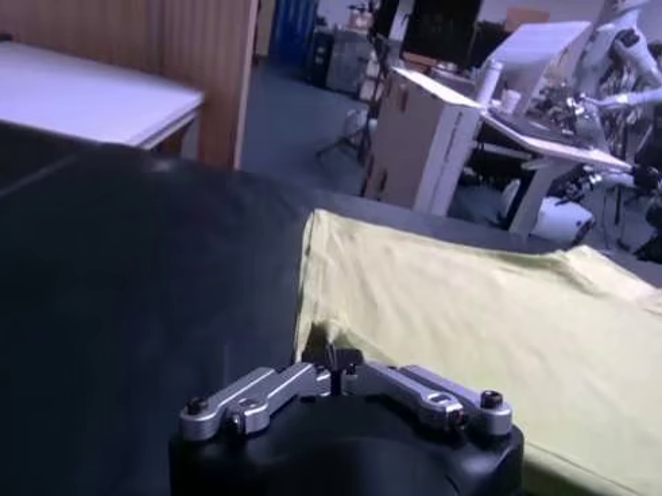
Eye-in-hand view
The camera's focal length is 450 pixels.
The point at <112, 256>: more than 22 in from the lens or not? Answer in JSON. Answer: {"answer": false}
The T-shirt at pixel <529, 337>: more than 30 in from the lens or not? Answer in JSON. Answer: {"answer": false}
The point at <41, 453>: more than 5 in from the lens or not? Answer in JSON. Answer: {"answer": true}
The point at <139, 256>: more than 7 in from the lens or not? Answer in JSON. Answer: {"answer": true}
The point at <626, 244>: more than 98 in from the lens or not? Answer in JSON. Answer: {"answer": true}
The point at <244, 283>: more than 29 in from the lens or not? Answer in JSON. Answer: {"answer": false}
